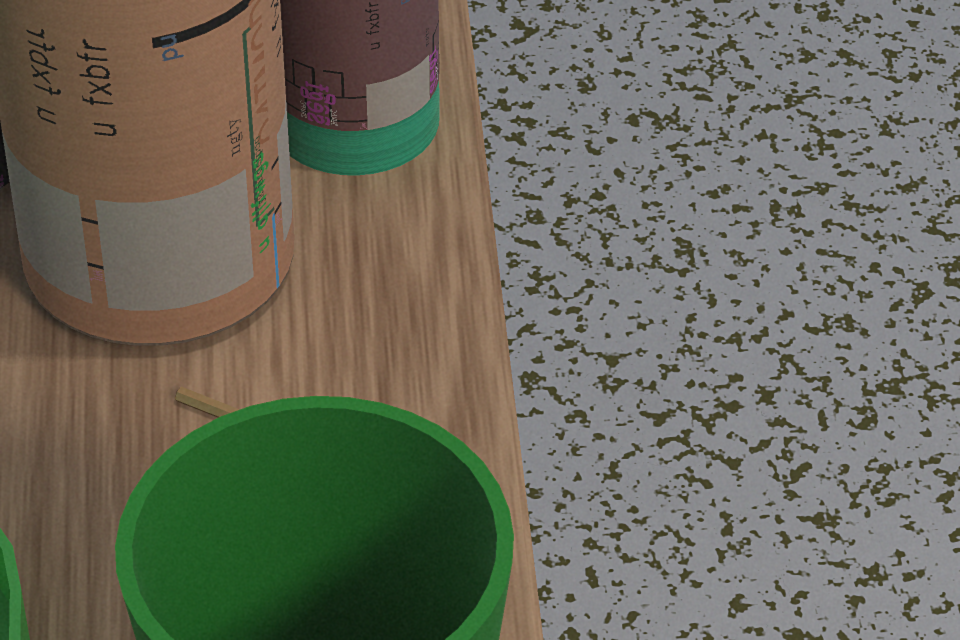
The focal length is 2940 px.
[request] Now find how far point (x=703, y=254) is from point (x=583, y=86). (in cm)
[reply] 18.9
[request] What's the depth to point (x=703, y=254)? (in cm)
[reply] 197.2
[request] Quick check: how far is point (x=145, y=153) from point (x=41, y=480)? (in cm)
[reply] 8.0
[request] So how far away from us is point (x=145, y=153) in this picture? (in cm)
[reply] 65.0
[request] What's the z-distance of point (x=54, y=114) from the camera? (in cm)
[reply] 64.6
[request] Who's closer to the camera, point (x=652, y=109) or point (x=61, y=144)?
[reply] point (x=61, y=144)
[request] Depth reading at point (x=583, y=86)? (in cm)
[reply] 209.4
[request] Kindly provide the distance between point (x=61, y=144) and point (x=652, y=109). (in cm)
[reply] 144.5
